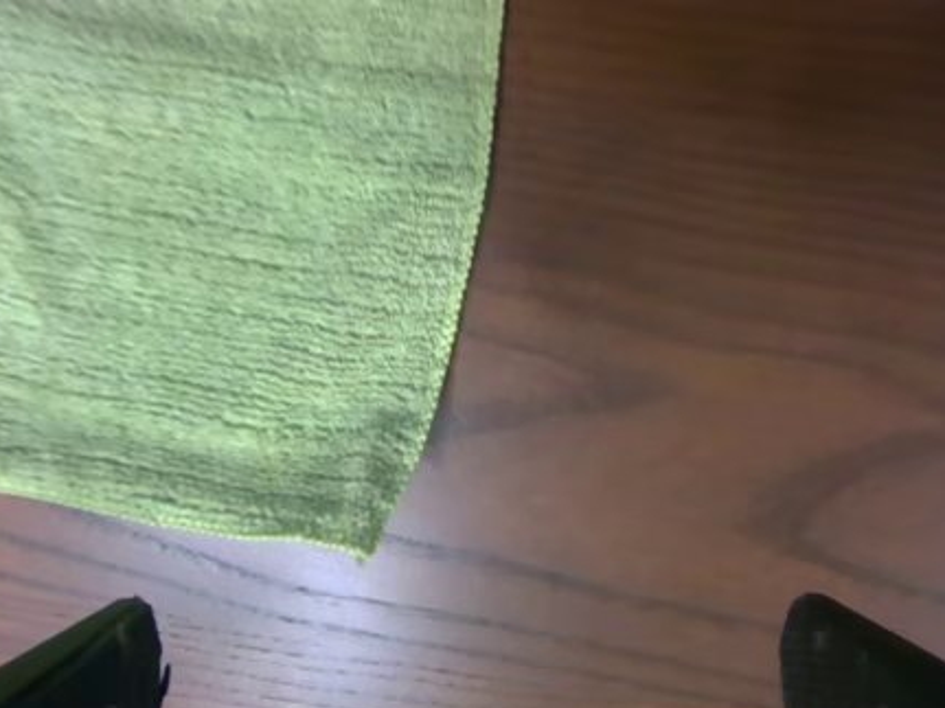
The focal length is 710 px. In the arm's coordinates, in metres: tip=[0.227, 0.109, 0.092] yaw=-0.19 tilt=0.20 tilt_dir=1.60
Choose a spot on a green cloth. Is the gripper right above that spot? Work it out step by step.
Green cloth: at (123, 200)
Where the gripper would land: (479, 426)
Error right in the picture ~ -0.094 m
Error up in the picture ~ 0.061 m
Picture right, in the arm's axes = (cos(yaw), sin(yaw)) = (cos(-0.19), sin(-0.19)) = (0.982, -0.189)
Picture up, in the arm's axes = (-sin(yaw), cos(yaw)) = (0.189, 0.982)
Move = error right * picture right + error up * picture up = -0.094 * (0.982, -0.189) + 0.061 * (0.189, 0.982) = (-0.081, 0.078) m
New position = tip + move = (0.227, 0.109) + (-0.081, 0.078) = (0.146, 0.187) m
Distance to move = sqrt((-0.081)**2 + 0.078**2) = 0.112 m
Lined up (within 0.02 m)? 0.112 >= 0.02, so no
